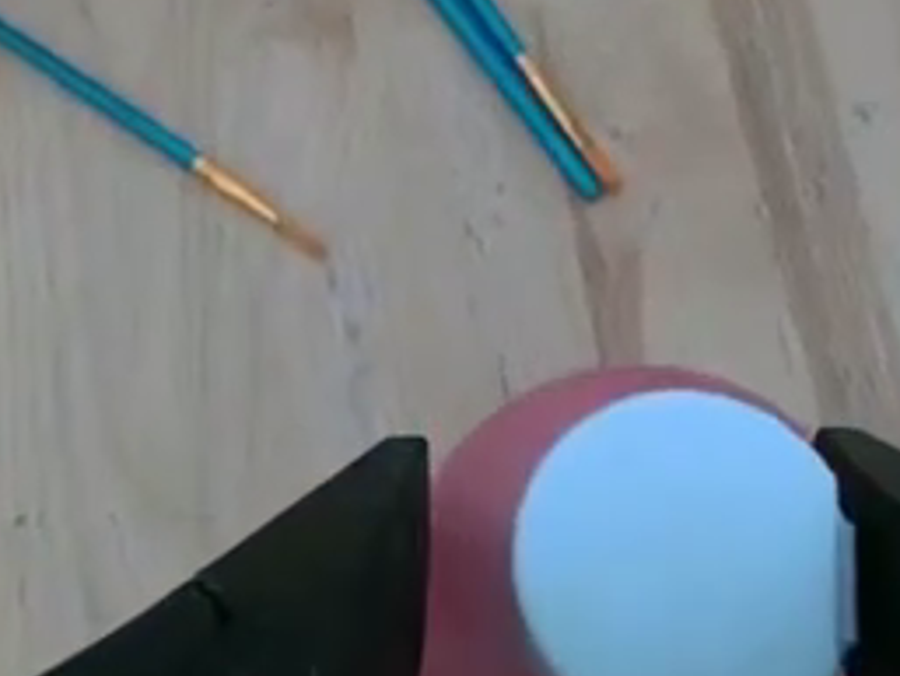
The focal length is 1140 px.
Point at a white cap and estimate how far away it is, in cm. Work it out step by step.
Position in the image: (681, 534)
Opposite edges: (511, 557), (843, 581)
Span in pixels = √((843 - 511)² + (581 - 557)²) = 333 px
Physical span ≈ 2.6 cm
Distance from the camera = focal length × physical span / span in pixels = 1140 × 2.6 / 333 = 8.9 cm
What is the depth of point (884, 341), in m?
0.265
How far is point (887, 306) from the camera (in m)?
0.269
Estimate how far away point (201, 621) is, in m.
0.068
